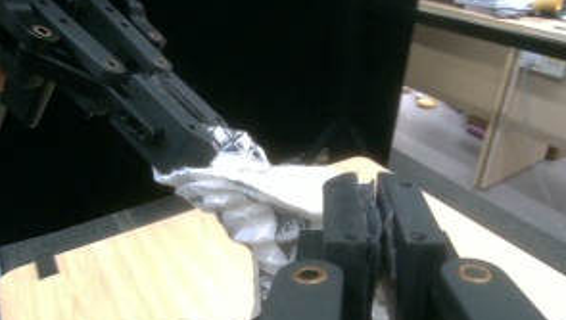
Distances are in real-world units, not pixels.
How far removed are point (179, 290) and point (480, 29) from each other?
1.21m

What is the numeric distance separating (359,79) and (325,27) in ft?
0.78

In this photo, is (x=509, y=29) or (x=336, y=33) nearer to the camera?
(x=509, y=29)

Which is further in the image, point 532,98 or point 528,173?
point 528,173

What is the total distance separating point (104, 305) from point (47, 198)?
0.93 metres

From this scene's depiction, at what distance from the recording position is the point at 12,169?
3.946ft

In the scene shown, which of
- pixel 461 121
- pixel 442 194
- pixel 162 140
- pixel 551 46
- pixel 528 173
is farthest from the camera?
pixel 461 121

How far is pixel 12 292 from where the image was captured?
1.667ft

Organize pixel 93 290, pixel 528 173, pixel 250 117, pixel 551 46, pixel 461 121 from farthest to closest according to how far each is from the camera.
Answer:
pixel 461 121
pixel 528 173
pixel 250 117
pixel 551 46
pixel 93 290

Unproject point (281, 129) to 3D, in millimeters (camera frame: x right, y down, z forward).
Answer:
(-3, -116, 1607)

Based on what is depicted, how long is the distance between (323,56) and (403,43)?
305 mm

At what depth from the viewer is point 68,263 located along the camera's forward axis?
54.7 centimetres

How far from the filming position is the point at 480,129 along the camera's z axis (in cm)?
230.9

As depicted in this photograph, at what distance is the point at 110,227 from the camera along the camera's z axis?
152.5cm

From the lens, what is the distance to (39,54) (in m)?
0.15

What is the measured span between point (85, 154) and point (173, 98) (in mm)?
1238

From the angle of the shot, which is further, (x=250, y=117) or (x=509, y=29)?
(x=250, y=117)

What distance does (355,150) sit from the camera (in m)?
1.73

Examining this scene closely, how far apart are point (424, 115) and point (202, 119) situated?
2592mm

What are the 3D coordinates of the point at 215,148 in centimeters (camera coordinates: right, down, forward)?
(-2.4, -0.4, 15.9)

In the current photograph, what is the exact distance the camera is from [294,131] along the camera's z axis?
1.65 m

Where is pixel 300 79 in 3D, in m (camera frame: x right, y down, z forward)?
(0.068, -0.297, 1.560)

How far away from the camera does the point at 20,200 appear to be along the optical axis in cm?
124.8
